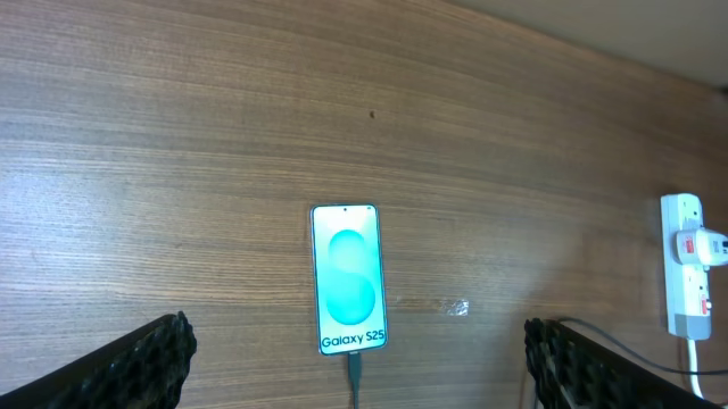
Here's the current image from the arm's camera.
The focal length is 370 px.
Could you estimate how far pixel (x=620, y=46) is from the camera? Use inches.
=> 21.6 inches
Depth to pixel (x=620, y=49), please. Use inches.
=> 21.8 inches
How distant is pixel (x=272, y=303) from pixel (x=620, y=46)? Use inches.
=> 24.1 inches
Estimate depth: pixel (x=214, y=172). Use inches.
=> 13.7 inches
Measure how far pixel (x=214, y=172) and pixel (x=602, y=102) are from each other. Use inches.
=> 21.4 inches
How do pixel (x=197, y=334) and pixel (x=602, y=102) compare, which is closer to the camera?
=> pixel (x=197, y=334)
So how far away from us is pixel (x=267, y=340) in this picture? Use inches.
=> 13.5 inches
